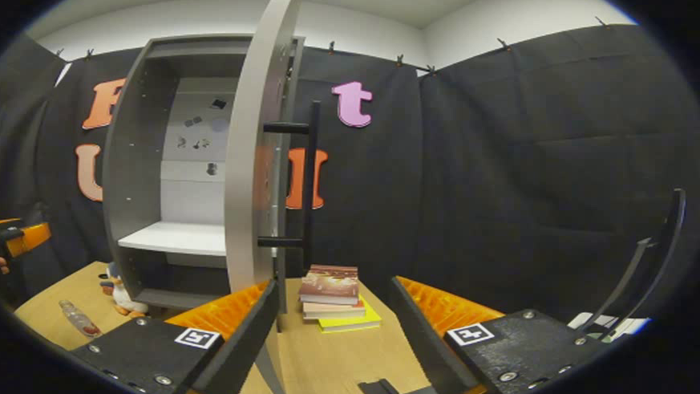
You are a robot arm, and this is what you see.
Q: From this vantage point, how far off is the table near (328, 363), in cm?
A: That's 43.9 cm.
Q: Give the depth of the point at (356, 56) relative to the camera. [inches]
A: Its depth is about 50.6 in.
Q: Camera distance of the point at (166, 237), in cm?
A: Somewhere near 57.1 cm.
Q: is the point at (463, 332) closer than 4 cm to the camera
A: Nope.
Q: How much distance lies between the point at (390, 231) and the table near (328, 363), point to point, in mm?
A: I'd say 878 mm.
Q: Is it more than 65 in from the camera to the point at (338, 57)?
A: Nope.
